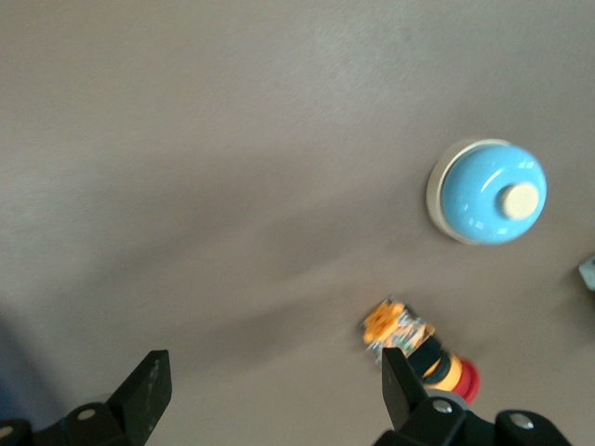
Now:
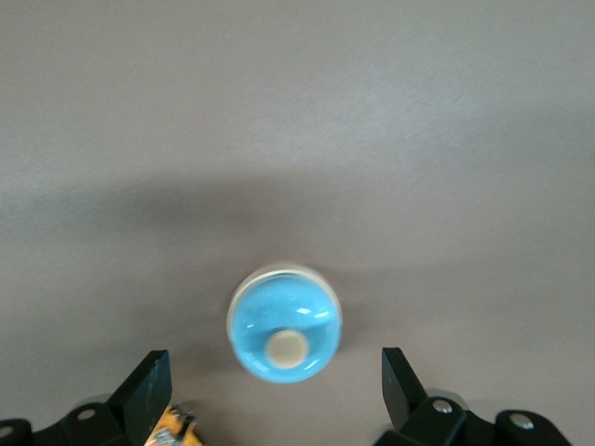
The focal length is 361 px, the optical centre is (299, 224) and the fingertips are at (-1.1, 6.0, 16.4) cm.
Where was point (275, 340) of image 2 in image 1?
[509, 197]
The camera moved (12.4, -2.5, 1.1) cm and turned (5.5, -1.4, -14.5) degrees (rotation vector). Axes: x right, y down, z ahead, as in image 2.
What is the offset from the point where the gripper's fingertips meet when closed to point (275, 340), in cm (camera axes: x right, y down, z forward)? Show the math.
Match in image 1: (509, 197)
Lens distortion: small
Corrected for the turn = (509, 197) rotated by (-5.5, 1.4, 14.5) degrees = (518, 287)
Disparity in x = 518 − 275 = 243 px
Pixels from centre = 518 − 299 = 219 px
Depth = (focal length × move right − pixels from centre × move ahead) / disparity = (361 × 12.4 − 219 × 1.1) / 243 = (4476.4 − 240.9) / 243 = 4235.5 / 243 = 17.4 cm
Right of the camera = (x − centre x) × depth / focal length = (275 − 299) × 17.4 / 361 = -1.2 cm
Down from the camera = (y − centre y) × depth / focal length = (340 − 224) × 17.4 / 361 = 5.6 cm
Offset = (right, down, depth) − fingertips = (-1.2, 5.6, 17.4) − (-1.1, 6.0, 16.4) = (-0.1, -0.4, 1.0) cm
Between the fingers? maybe
